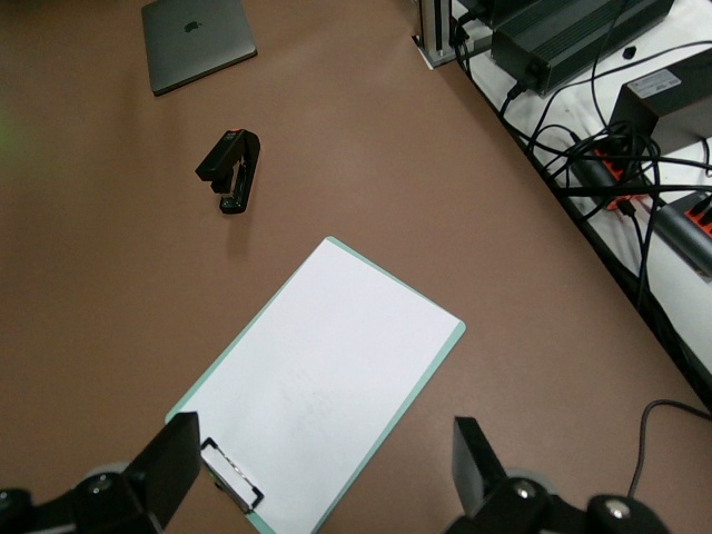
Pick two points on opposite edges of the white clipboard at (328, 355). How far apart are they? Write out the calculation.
Actual size ~ 28.1 cm
Edges: (243, 471), (389, 274)
Apparent size = sqrt((389 - 243)**2 + (471 - 274)**2) = 245 px
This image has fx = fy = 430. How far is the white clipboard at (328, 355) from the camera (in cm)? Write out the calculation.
Distance = focal length * actual size / apparent size = 430 * 28.1 / 245 = 49.3 cm
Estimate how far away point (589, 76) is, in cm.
63.1
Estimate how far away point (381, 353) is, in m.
0.499
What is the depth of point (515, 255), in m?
0.524
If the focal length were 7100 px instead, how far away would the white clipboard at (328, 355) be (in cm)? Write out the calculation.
Distance = focal length * actual size / apparent size = 7100 * 28.1 / 245 = 814.3 cm
